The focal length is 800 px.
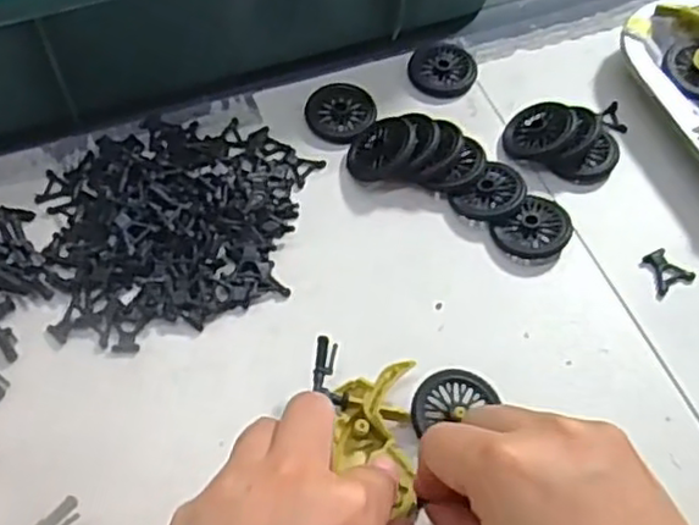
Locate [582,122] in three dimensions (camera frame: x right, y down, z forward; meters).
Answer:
(0.117, -0.070, 0.398)

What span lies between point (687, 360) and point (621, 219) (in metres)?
0.077

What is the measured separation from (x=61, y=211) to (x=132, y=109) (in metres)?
0.075

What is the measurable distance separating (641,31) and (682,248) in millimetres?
128

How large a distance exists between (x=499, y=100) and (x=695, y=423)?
19.2 cm

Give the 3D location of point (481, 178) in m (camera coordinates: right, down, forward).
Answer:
(0.065, -0.041, 0.394)

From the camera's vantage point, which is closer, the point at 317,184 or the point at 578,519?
the point at 578,519

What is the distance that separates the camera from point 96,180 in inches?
15.51

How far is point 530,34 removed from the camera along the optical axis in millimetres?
461

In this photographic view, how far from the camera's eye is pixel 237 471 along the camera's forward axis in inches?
9.85

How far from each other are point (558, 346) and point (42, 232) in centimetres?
24.6

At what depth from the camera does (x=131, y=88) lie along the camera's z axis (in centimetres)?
42.6

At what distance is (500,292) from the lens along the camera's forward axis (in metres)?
0.370

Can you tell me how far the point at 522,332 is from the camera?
36.0 cm

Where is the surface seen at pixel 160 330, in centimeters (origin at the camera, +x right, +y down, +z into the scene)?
(-8.5, 3.0, 35.5)

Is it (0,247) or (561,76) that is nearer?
(0,247)

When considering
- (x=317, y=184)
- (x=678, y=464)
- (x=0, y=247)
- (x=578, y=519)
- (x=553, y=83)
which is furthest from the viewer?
(x=553, y=83)

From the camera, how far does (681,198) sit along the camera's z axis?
0.397 metres

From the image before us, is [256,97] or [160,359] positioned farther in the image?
[256,97]

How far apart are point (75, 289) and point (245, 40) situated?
171mm

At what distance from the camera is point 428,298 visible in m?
0.369

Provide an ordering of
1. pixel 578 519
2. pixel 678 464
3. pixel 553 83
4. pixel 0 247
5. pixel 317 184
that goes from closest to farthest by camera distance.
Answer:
pixel 578 519 < pixel 678 464 < pixel 0 247 < pixel 317 184 < pixel 553 83

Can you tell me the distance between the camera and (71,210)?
38.6cm
